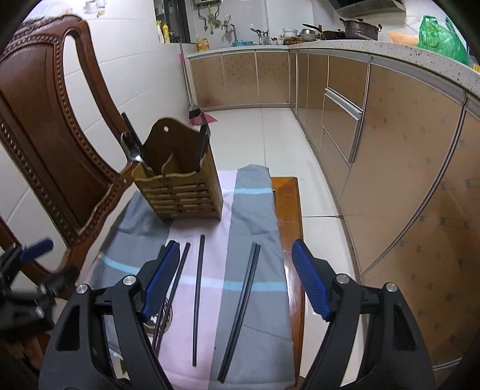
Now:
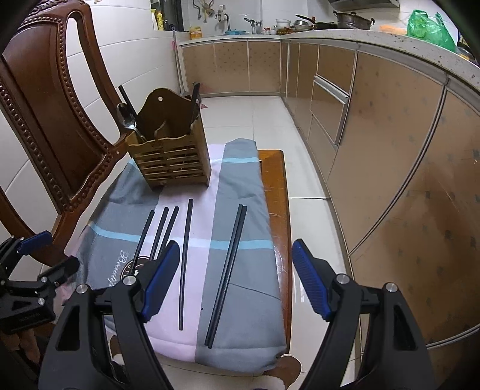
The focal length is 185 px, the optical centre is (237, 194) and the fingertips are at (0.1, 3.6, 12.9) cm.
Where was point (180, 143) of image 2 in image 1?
[190, 180]
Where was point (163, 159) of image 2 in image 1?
[172, 194]
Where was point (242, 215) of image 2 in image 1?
[255, 254]
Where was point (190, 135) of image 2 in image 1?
[200, 172]
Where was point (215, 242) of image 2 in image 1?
[228, 283]
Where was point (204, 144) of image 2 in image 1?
[215, 177]
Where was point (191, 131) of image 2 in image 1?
[201, 168]
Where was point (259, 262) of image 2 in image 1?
[273, 305]
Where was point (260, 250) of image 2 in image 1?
[274, 293]
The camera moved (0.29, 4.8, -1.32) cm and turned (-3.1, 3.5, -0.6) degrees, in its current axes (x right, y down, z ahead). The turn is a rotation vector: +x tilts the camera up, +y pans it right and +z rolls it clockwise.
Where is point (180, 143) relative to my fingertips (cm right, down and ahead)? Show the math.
Match in image 1: (190, 180)
Lens distortion: too large to triangulate
Depth: about 29.8 cm
Right of the camera: about -9.7 cm
Down from the camera: about -8.7 cm
Offset = (right, down, depth) - fingertips = (-9.7, -8.7, 29.8) - (0.1, 3.6, 12.9) = (-9.8, -12.3, 16.9) cm
Between the fingers? no
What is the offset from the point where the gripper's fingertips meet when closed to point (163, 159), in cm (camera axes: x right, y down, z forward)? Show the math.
Match in image 1: (172, 194)
Lens distortion: too large to triangulate
Depth: about 32.7 cm
Right of the camera: about -14.1 cm
Down from the camera: about -6.7 cm
Offset = (right, down, depth) - fingertips = (-14.1, -6.7, 32.7) - (0.1, 3.6, 12.9) = (-14.2, -10.3, 19.8) cm
Between the fingers? no
